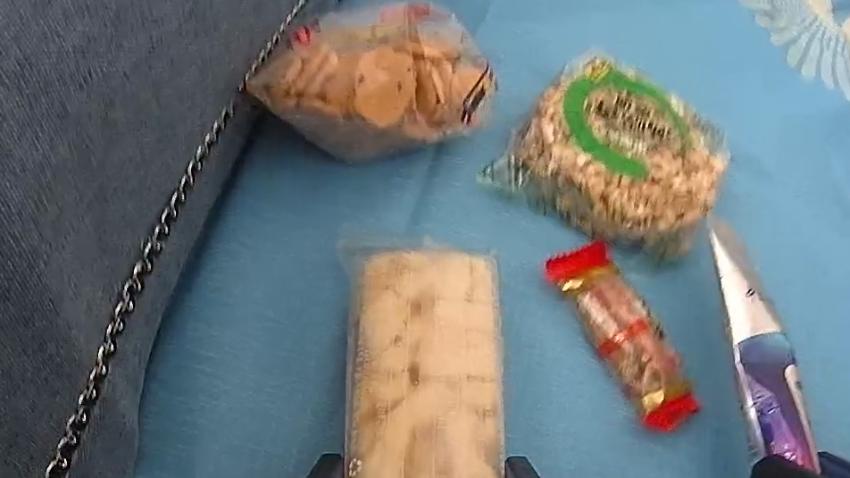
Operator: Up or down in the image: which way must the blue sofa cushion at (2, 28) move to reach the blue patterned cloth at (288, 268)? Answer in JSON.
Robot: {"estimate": "down"}
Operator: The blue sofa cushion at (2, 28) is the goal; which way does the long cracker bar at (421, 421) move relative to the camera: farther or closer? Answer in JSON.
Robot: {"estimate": "closer"}
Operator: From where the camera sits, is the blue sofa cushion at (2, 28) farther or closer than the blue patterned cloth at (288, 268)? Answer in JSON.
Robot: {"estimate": "closer"}
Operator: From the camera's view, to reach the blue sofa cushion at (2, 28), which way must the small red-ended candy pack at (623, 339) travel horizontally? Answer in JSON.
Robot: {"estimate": "left"}
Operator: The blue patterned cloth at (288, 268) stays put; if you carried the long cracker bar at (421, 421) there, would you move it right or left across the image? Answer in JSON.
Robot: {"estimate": "left"}
